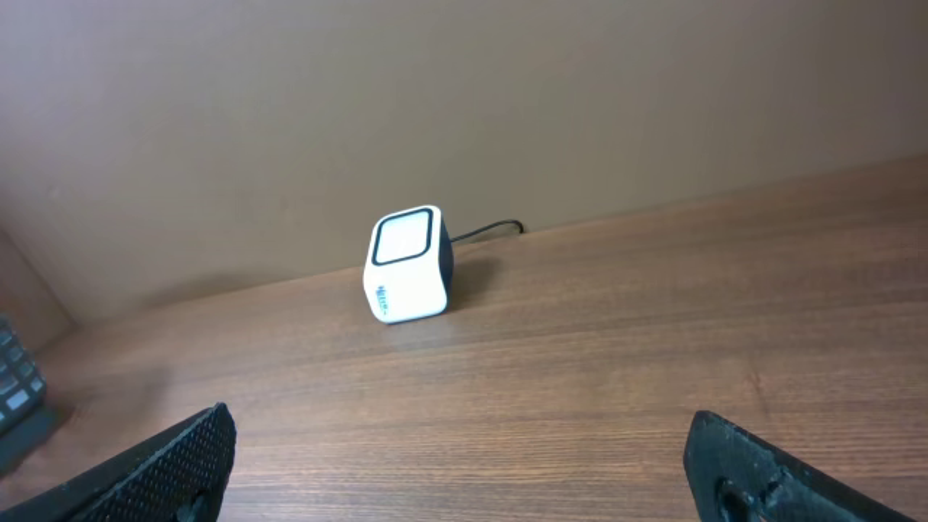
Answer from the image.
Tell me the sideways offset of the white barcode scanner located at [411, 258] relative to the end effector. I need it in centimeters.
Estimate: 5.6cm to the left.

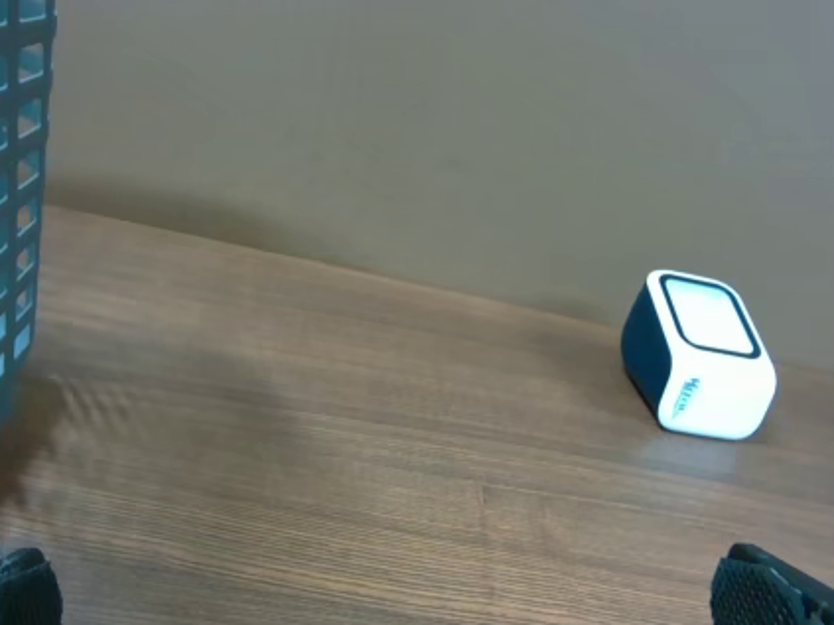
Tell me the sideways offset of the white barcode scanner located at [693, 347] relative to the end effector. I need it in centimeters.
Estimate: 22.3cm to the right.

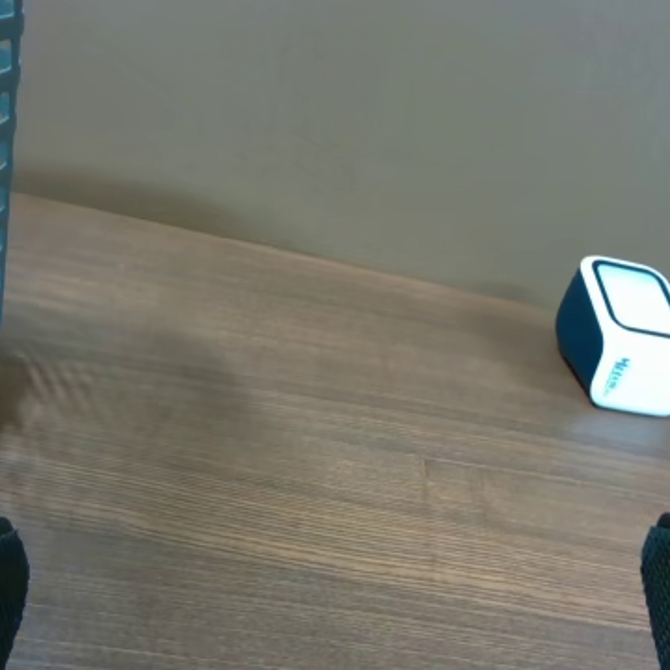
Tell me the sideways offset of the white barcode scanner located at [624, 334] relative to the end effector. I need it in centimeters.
Estimate: 22.2cm to the right.

